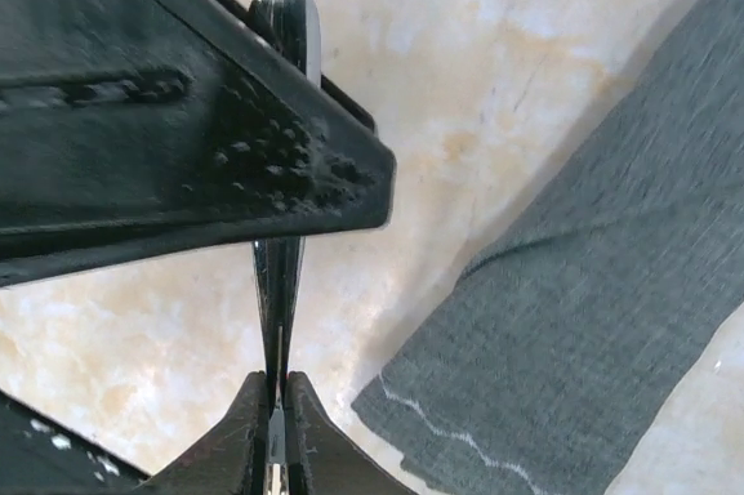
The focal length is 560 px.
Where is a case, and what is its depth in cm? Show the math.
Position in the image: (600, 263)
Endpoints: (559, 176), (726, 318)
Size in the image = sqrt((726 - 559)**2 + (318 - 176)**2) = 219 px
Real size ~ 7.9 cm
Depth = focal length * real size / size in the image = 560 * 7.9 / 219 = 20.2 cm
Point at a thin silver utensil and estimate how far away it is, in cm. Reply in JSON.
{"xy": [276, 291], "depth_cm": 11.6}
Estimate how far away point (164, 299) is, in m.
0.288
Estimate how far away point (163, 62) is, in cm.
7.5
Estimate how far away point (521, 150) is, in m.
0.235
